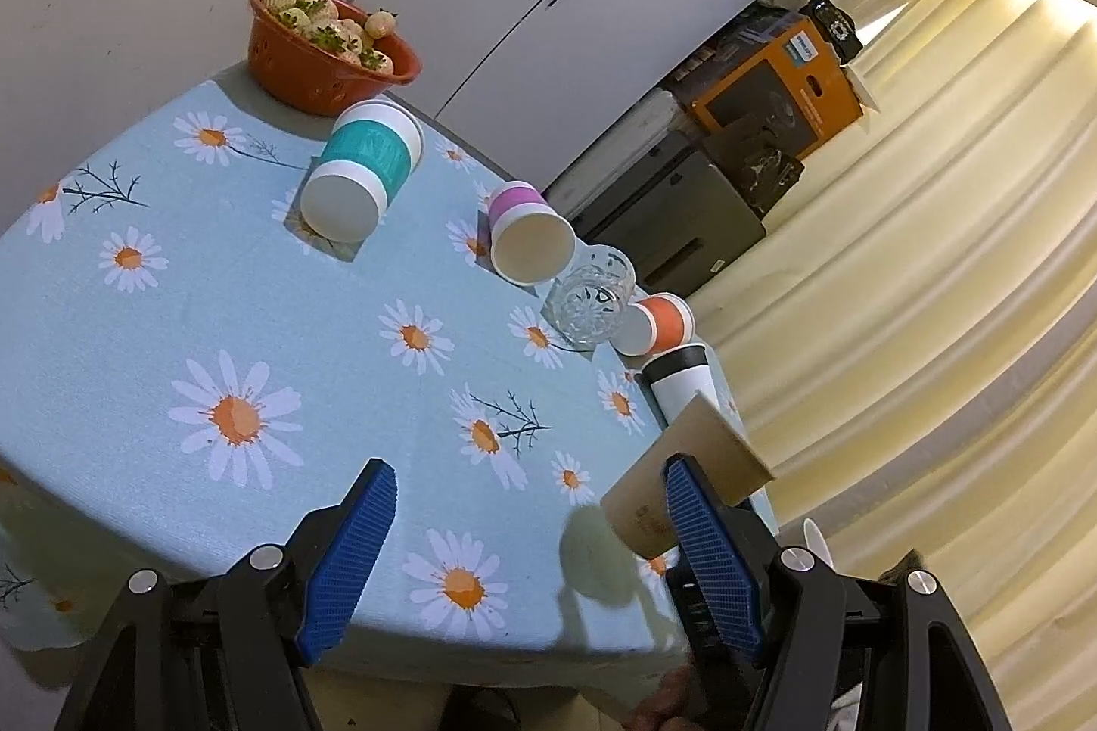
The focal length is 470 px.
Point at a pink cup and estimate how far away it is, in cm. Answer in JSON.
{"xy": [529, 234], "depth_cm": 39.3}
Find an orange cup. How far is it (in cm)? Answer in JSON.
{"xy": [658, 325], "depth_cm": 48.1}
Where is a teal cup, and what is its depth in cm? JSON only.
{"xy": [363, 174], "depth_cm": 25.6}
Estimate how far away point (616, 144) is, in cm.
154.9
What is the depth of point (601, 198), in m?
1.503
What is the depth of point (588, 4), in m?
1.242
